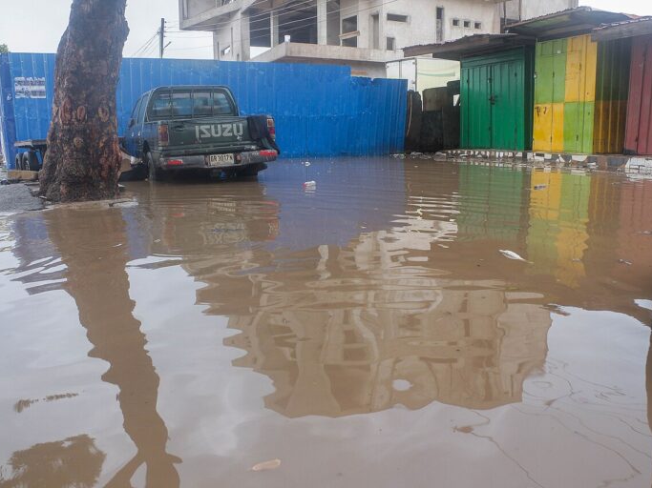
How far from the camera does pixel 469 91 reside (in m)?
16.7

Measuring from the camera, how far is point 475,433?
197 centimetres

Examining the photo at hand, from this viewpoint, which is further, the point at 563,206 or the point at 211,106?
the point at 211,106

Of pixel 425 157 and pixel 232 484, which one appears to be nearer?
pixel 232 484

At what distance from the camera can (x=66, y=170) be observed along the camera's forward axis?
25.6ft

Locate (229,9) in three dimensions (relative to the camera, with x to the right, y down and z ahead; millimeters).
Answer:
(-5376, -13118, 33830)

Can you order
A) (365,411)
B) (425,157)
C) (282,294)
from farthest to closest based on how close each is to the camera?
(425,157)
(282,294)
(365,411)

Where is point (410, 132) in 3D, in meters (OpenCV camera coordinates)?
(2.58, -3.41, 18.48)

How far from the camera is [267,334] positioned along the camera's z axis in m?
2.87

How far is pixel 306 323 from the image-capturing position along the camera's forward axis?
9.80 ft

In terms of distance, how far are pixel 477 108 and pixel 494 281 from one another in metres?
13.7

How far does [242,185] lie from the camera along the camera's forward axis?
9606 millimetres

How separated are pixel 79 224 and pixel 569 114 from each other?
11.3m

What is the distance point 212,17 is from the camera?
3541 cm

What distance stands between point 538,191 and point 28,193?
731cm

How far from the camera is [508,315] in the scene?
10.1ft

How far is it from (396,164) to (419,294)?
35.5ft

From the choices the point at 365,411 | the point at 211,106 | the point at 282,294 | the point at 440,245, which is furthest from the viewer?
the point at 211,106

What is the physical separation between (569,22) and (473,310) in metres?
11.4

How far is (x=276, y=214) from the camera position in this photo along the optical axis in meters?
6.43

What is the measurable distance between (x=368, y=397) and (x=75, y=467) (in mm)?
992

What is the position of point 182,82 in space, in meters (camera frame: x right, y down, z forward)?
(-3.61, -4.08, 15.30)

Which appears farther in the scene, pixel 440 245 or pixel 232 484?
pixel 440 245
